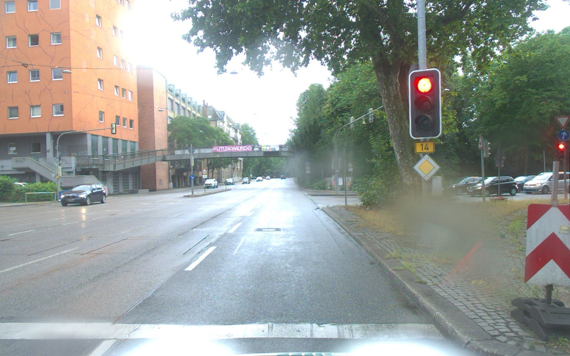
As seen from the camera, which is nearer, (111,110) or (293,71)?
(293,71)

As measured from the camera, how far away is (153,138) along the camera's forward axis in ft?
254

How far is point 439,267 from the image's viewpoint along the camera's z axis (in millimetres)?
7651

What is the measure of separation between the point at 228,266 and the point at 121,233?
6.65m

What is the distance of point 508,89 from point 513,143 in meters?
12.0

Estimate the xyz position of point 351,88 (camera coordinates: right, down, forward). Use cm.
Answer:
(760, -1026, 5930)

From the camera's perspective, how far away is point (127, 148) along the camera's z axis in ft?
226

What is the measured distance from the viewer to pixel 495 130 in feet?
198

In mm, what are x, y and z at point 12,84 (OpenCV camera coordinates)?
(-32600, -10141, 56304)

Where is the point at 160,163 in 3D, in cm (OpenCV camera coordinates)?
(-2149, -194, 7993)

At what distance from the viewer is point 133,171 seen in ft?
230

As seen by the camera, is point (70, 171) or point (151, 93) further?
point (151, 93)

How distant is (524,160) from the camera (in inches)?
2372

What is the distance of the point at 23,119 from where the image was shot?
56004 mm

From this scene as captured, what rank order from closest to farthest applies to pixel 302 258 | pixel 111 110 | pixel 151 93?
pixel 302 258 < pixel 111 110 < pixel 151 93

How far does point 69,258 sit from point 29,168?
1981 inches

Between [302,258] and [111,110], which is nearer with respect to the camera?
[302,258]

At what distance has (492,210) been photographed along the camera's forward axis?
730 inches

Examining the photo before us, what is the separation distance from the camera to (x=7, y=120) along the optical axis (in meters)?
56.3

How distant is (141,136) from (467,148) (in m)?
49.8

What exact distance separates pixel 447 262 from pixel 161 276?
469cm

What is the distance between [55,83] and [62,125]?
15.5 ft

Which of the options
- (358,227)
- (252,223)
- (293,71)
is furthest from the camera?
(293,71)
